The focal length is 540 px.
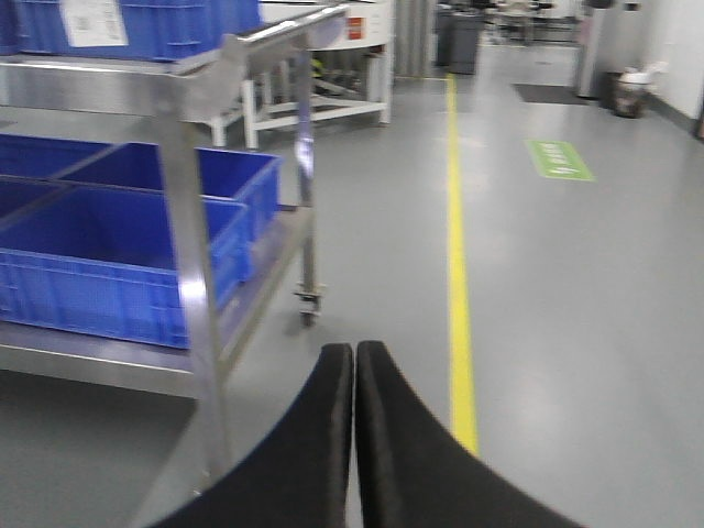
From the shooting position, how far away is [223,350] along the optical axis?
0.990 metres

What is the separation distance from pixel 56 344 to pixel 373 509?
3.511 feet

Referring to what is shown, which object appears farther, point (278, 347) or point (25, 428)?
point (278, 347)

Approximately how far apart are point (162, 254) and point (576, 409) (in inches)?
44.15

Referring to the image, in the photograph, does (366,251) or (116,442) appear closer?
(116,442)

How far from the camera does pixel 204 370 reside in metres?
0.923

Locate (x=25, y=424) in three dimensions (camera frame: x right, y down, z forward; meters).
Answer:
(-0.786, 0.428, 1.331)

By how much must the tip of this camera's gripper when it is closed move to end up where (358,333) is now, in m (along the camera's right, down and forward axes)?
(0.021, 0.240, 1.576)

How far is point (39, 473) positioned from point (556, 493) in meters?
1.133

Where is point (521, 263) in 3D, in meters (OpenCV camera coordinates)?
(0.669, 0.064, 2.147)

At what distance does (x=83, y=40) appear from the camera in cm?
87.6

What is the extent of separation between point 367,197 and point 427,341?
3.762 ft

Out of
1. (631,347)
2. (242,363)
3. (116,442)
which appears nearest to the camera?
(116,442)

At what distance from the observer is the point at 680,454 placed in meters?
1.318

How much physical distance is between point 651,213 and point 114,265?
2.492m

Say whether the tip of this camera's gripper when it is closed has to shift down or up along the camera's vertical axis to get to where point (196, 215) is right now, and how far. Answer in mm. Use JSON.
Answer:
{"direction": "up", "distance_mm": 77}

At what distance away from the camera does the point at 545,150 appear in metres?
3.473

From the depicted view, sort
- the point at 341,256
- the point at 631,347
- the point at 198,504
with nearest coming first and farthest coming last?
the point at 198,504
the point at 631,347
the point at 341,256

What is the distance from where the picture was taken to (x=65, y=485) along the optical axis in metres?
1.180

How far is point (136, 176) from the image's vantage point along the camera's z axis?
5.093ft

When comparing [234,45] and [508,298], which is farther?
[508,298]

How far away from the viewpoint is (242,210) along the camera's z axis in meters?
1.160

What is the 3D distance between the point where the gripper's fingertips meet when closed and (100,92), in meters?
0.717

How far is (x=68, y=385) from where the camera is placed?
1459 millimetres

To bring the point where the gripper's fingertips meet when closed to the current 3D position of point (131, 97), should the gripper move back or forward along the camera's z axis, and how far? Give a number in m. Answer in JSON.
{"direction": "forward", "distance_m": 0.591}

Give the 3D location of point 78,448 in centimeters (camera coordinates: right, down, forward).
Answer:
(-62.9, 46.5, 127.2)

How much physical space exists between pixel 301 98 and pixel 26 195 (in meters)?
0.695
